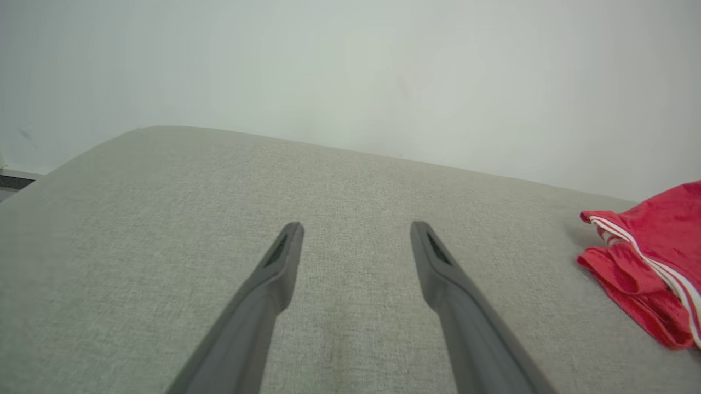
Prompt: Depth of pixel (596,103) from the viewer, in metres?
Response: 0.610

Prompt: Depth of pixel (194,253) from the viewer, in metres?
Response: 0.199

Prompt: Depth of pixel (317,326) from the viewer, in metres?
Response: 0.169

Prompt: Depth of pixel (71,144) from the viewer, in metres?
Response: 0.637

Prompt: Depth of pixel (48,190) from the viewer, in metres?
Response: 0.245

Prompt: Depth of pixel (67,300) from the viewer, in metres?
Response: 0.158

